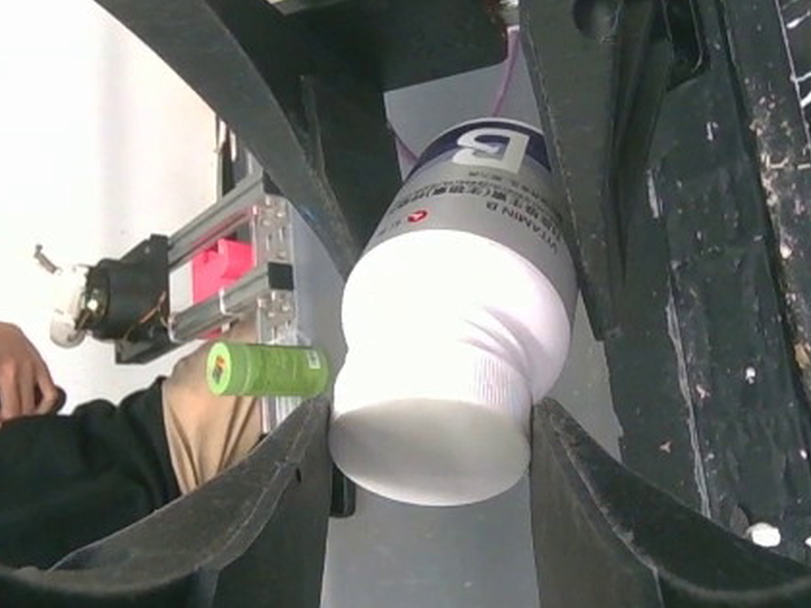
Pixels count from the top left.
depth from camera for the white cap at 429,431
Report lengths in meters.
0.136 m.
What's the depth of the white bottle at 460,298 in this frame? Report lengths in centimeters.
14.6 cm.
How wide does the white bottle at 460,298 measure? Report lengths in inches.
1.9 in.
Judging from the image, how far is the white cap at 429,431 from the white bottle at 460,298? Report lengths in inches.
1.0 in.
